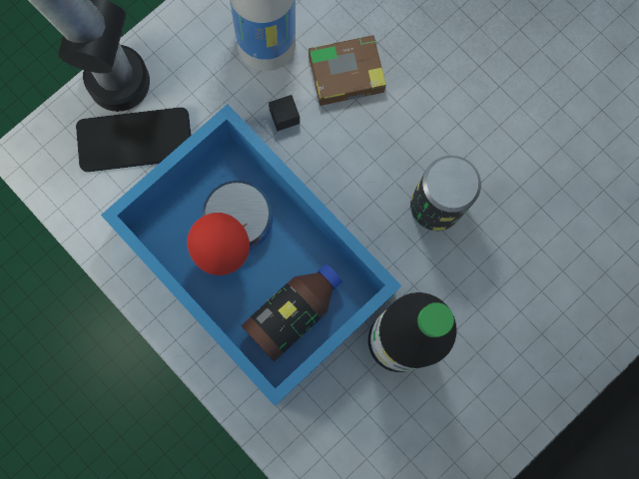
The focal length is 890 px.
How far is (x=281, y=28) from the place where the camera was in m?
1.04

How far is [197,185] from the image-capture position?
112.1 cm

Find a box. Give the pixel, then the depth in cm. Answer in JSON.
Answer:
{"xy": [346, 70], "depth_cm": 112.6}

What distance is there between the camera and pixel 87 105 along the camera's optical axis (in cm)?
113.9

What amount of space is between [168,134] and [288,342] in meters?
0.31

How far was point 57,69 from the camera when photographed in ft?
7.01

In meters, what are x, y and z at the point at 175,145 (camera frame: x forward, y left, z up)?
(1.124, 0.182, 0.119)

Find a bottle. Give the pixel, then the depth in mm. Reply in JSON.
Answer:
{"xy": [412, 333], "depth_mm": 860}

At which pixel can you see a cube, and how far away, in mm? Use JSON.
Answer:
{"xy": [284, 113], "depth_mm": 1111}

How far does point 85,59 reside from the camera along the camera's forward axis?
97.8cm

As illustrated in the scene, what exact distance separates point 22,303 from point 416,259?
1230 millimetres

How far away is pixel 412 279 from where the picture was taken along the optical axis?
43.69 inches

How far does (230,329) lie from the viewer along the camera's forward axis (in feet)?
3.58

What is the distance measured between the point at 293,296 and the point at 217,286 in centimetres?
11.2

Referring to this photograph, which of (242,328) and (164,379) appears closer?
(242,328)

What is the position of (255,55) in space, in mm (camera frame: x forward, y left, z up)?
(1105, 80, 228)

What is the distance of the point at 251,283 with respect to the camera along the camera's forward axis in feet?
3.61

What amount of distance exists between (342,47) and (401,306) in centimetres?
39.4
